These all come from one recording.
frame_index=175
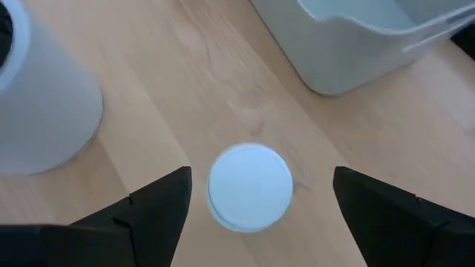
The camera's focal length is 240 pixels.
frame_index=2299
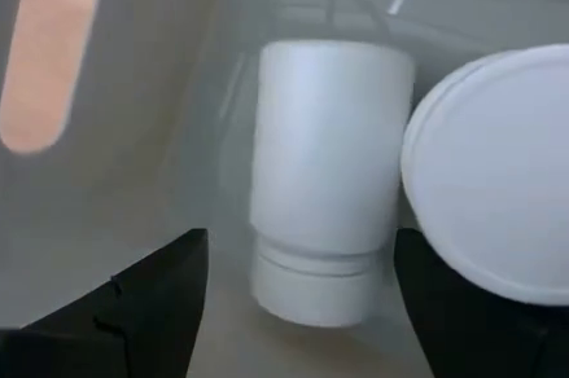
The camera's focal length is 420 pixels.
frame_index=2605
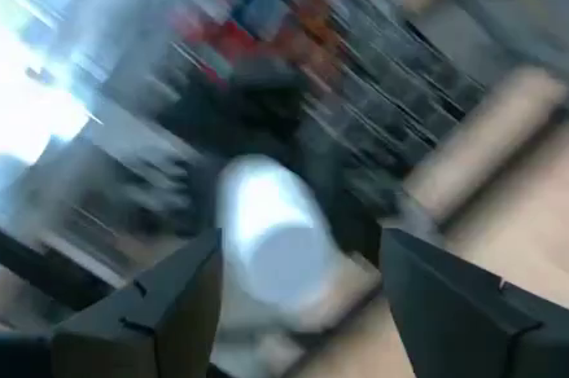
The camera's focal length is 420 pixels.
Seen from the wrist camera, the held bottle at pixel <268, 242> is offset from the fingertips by 0.008 m left.
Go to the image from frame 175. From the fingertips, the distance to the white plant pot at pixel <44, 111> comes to 0.123 m.
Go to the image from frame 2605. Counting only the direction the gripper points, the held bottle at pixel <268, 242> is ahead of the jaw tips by 0.035 m.
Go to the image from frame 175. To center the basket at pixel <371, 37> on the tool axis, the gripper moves 0.060 m right and 0.059 m up.
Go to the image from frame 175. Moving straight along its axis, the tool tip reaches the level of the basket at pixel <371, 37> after 0.040 m.
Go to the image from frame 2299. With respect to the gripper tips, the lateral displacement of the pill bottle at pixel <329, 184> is 0.004 m right.
